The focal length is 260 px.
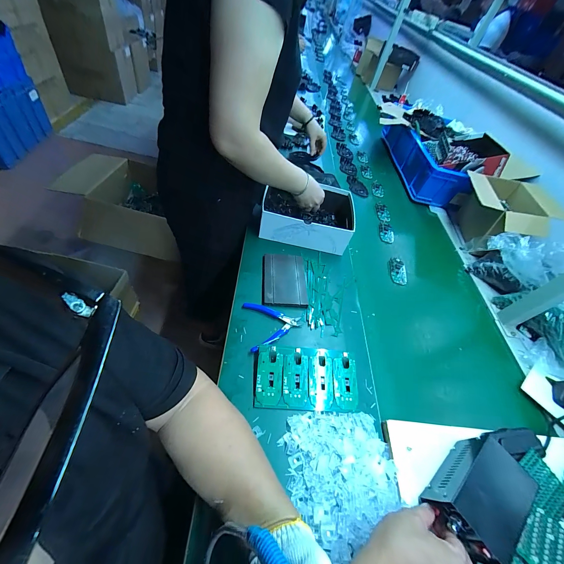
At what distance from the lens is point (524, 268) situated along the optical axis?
0.71m

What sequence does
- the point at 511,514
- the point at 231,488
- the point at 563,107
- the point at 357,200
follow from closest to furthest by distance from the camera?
the point at 231,488, the point at 511,514, the point at 357,200, the point at 563,107

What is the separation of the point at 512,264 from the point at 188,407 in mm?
858

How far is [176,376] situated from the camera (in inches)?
13.53

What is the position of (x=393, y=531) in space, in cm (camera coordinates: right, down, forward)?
(13.6, 30.5, 31.7)

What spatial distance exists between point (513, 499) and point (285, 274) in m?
0.51

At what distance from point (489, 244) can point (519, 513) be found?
0.62m

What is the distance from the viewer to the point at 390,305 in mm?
1010

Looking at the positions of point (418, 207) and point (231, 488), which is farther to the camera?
point (418, 207)

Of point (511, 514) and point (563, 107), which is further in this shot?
point (563, 107)

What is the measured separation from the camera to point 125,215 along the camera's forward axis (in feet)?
3.31

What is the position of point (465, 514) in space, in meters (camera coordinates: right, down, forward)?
(0.243, 0.307, 0.342)

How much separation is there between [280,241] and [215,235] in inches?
7.50

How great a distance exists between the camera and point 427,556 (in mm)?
293

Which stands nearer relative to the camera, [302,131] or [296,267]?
[296,267]

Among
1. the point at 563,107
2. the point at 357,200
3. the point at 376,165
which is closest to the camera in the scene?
the point at 357,200

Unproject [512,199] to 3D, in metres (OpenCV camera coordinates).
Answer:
(0.851, -0.304, 0.957)

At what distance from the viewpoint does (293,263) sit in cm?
63.2

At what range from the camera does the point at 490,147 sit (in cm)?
104.0

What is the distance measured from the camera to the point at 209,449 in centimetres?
32.9

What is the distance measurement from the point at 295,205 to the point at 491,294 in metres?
0.63

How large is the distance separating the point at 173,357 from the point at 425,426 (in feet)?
1.48

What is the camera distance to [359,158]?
1144 mm
